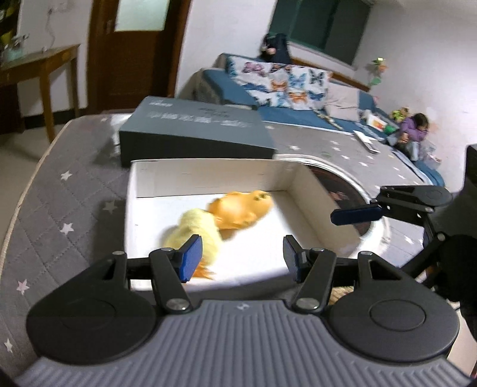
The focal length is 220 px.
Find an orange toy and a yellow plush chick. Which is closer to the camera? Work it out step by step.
Orange toy: at (235, 211), depth: about 28.0 cm
Yellow plush chick: at (196, 221), depth: about 23.7 cm
Compare the depths: 23.7 < 28.0
Closer: yellow plush chick
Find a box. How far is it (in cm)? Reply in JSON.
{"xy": [164, 128], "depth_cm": 35.0}
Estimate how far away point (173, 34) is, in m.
1.65
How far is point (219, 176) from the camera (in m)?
0.33
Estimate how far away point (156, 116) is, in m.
0.38
